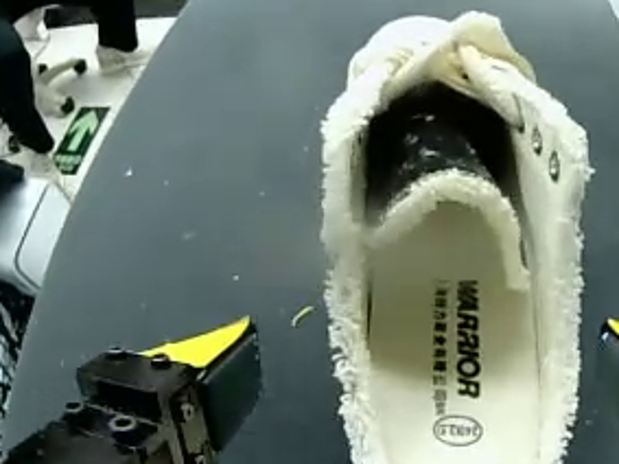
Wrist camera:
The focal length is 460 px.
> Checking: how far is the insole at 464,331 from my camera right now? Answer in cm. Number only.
16.7
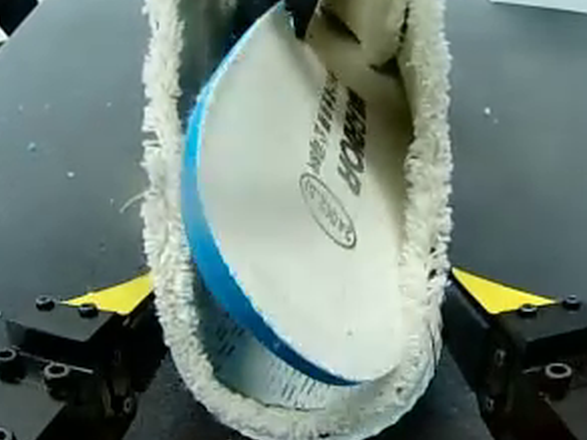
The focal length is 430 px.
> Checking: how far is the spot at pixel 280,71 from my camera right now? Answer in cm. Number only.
9.9
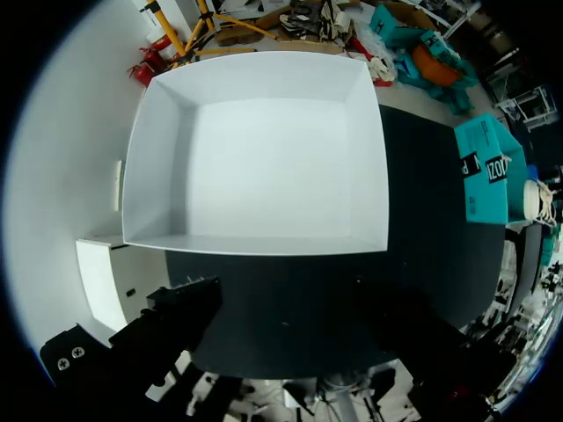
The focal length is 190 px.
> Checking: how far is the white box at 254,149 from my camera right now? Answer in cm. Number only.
34.1
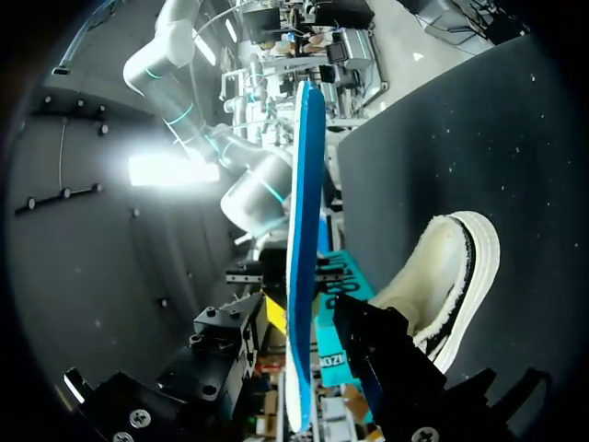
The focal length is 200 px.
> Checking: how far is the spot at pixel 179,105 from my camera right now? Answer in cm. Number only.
37.4
